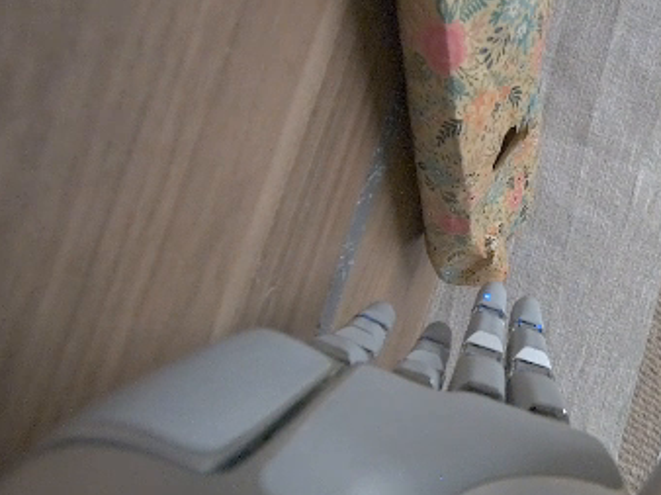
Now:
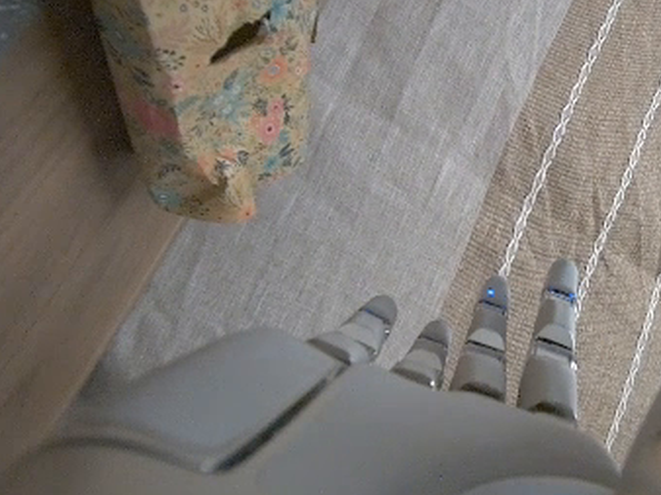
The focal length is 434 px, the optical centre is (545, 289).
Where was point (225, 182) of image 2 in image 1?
[492, 254]
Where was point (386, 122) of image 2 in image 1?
[580, 147]
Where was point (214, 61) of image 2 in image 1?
[495, 167]
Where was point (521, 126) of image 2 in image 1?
out of view
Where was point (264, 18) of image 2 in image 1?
[526, 115]
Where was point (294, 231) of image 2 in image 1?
[517, 267]
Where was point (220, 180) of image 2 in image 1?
[488, 254]
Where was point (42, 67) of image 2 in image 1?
[385, 206]
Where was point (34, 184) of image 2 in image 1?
[379, 288]
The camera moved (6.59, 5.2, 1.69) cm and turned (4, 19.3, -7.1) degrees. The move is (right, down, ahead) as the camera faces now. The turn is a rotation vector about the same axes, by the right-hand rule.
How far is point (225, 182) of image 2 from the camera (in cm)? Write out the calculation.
Match in image 1: (492, 254)
Lens distortion: small, but non-square pixels can throw off triangulation
Estimated depth ~ 29.6 cm
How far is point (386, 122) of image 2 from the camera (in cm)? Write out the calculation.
Match in image 1: (580, 147)
Lens distortion: small, but non-square pixels can throw off triangulation
Estimated depth ~ 49.6 cm
